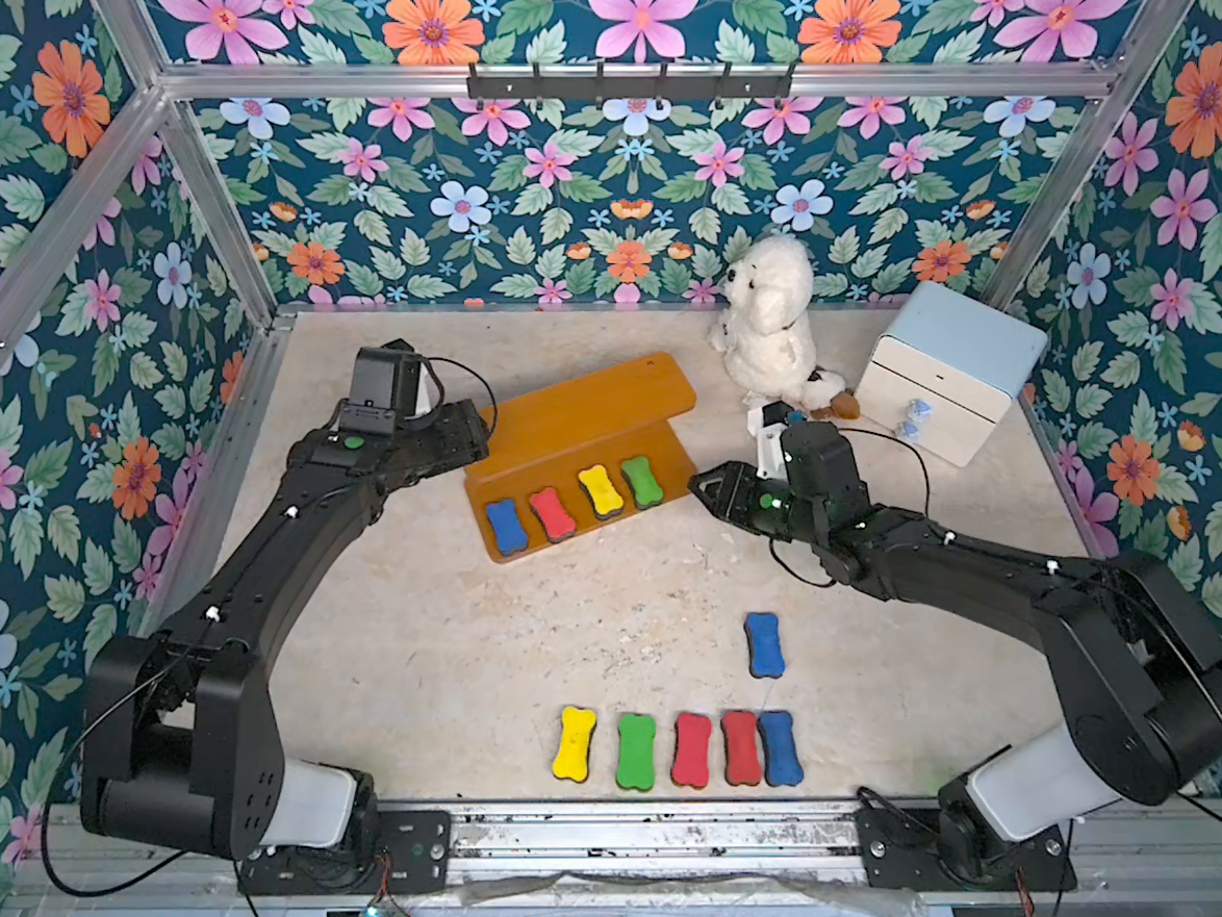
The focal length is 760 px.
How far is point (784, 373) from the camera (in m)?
1.07
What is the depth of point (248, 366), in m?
1.22
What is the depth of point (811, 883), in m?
0.73
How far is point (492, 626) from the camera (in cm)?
90.7
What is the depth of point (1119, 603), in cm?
50.8
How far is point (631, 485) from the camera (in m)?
1.00
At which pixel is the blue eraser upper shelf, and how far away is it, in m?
(783, 764), 0.788 m
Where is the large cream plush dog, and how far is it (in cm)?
(766, 328), 99.0 cm
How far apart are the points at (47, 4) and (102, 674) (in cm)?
72.5
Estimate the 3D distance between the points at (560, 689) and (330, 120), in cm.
77.5
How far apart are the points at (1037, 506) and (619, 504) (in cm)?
55.5
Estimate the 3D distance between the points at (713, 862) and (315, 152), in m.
0.98
